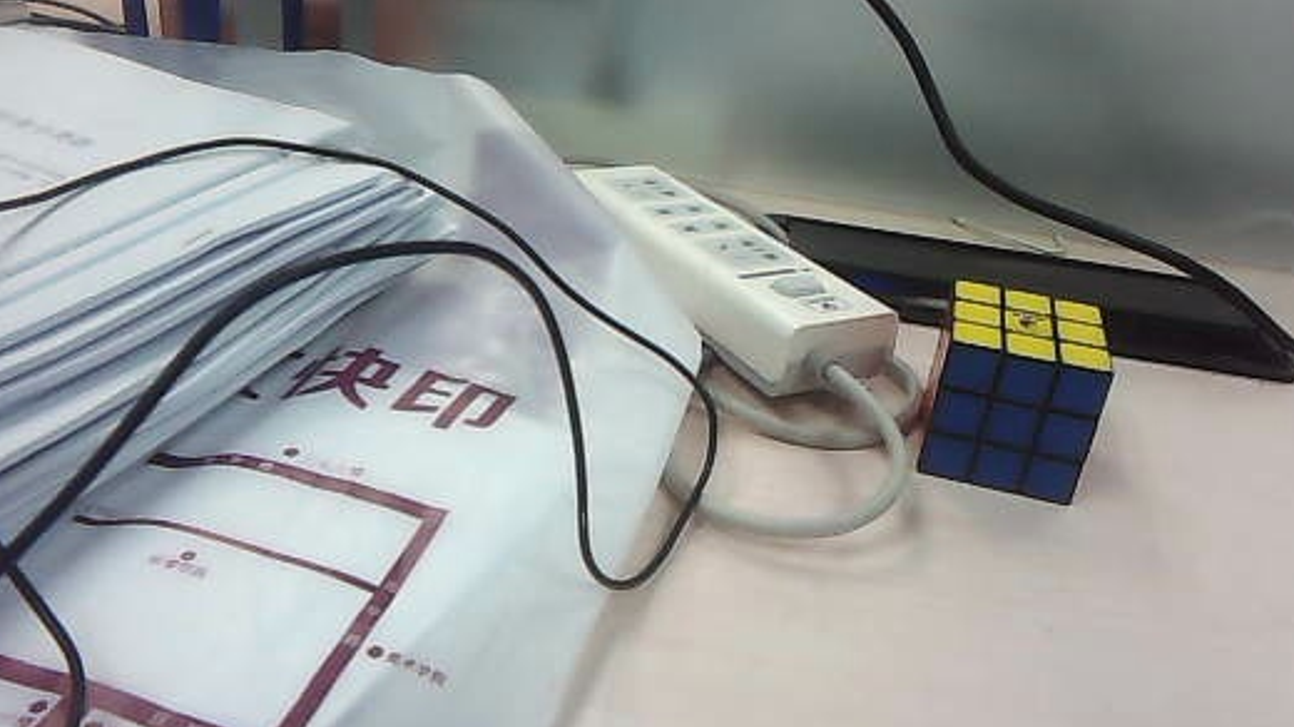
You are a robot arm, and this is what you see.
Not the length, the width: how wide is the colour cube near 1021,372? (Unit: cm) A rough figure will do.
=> 6
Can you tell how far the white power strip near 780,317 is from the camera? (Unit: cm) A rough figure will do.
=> 44
